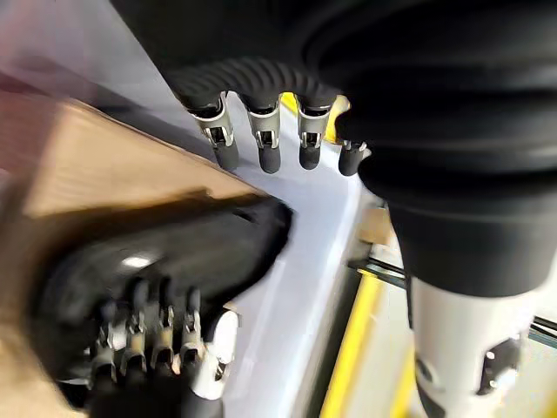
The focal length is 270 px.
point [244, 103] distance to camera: 13.4 centimetres.
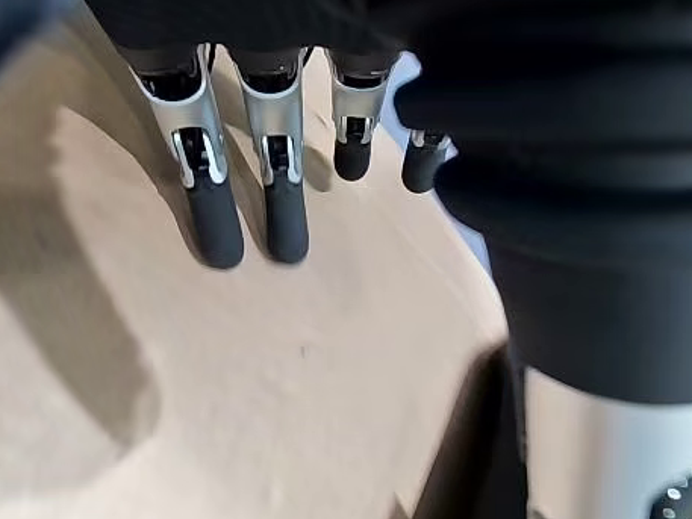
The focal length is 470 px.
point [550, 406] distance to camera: 7.0 centimetres.
